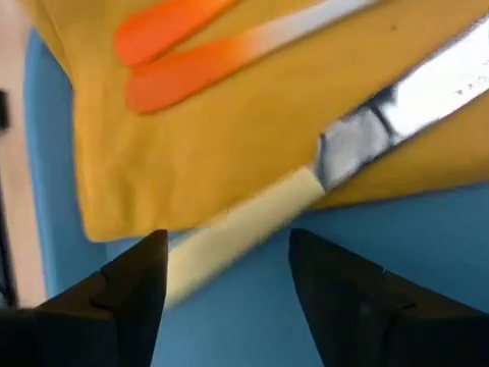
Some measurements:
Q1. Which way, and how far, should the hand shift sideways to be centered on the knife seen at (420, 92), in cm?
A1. right: 4.8

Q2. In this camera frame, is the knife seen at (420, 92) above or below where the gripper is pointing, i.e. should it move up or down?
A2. up

